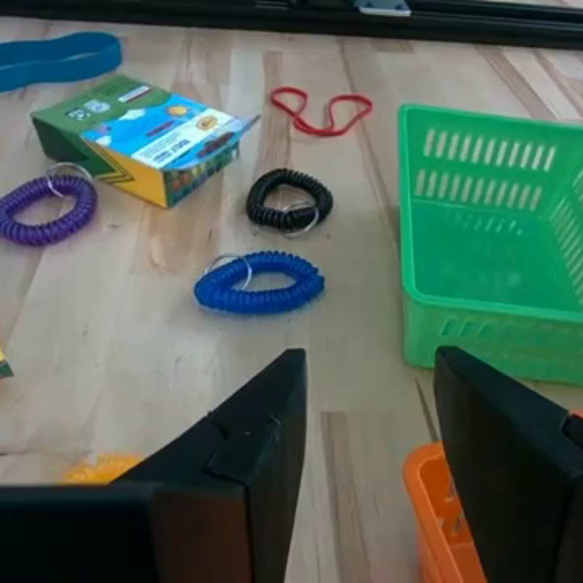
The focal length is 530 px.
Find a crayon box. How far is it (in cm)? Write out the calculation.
Position in the image: (144, 136)
Edges: (45, 108), (223, 168)
Size in pixels = sqrt((223 - 45)^2 + (168 - 108)^2) = 188 px
Actual size ≈ 10.8 cm
Depth = focal length * actual size / size in pixels = 530 * 10.8 / 188 = 30.4 cm
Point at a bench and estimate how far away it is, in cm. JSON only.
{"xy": [143, 347], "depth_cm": 23.1}
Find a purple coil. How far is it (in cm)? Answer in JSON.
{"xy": [41, 208], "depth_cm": 28.7}
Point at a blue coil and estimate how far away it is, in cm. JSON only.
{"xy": [258, 282], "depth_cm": 26.2}
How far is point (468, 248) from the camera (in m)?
0.298
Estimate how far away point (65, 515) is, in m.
0.035
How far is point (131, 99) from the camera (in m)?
0.327
